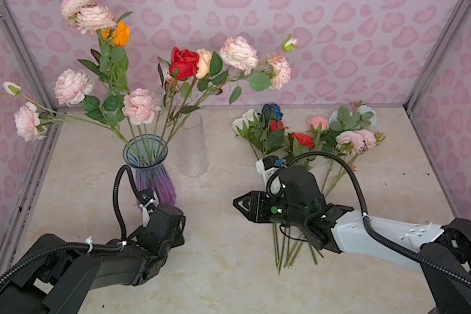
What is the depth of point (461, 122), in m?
1.045
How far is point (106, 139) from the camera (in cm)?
81.6
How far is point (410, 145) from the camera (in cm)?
115.4
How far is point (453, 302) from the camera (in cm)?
46.7
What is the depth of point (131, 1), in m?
0.993
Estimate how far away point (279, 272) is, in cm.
88.8
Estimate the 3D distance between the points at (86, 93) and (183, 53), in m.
0.209
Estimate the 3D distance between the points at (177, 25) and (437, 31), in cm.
73.4
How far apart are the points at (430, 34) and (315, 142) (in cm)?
44.2
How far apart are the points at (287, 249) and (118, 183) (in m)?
0.453
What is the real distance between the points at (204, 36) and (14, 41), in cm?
52.2
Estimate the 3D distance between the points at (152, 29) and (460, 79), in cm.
87.0
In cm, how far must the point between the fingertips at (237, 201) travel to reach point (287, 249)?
17.4
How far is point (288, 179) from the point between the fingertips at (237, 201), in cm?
21.0
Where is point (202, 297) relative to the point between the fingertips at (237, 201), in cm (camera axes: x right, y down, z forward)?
-8.2, 21.0, -4.0
